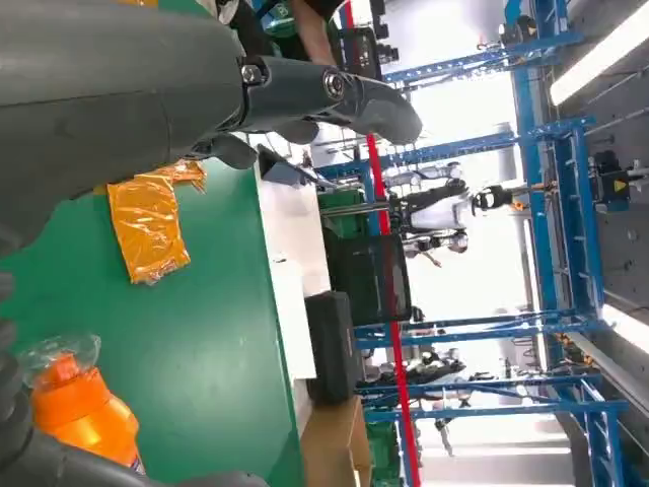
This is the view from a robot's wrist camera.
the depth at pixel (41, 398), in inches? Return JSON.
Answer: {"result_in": 12.6}
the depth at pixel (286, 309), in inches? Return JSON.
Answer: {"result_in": 37.0}
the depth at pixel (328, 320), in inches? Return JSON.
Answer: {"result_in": 42.8}
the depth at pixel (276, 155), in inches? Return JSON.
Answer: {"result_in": 37.8}
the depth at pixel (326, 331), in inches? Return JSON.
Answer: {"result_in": 42.7}
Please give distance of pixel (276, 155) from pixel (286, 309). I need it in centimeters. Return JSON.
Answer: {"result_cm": 34.0}
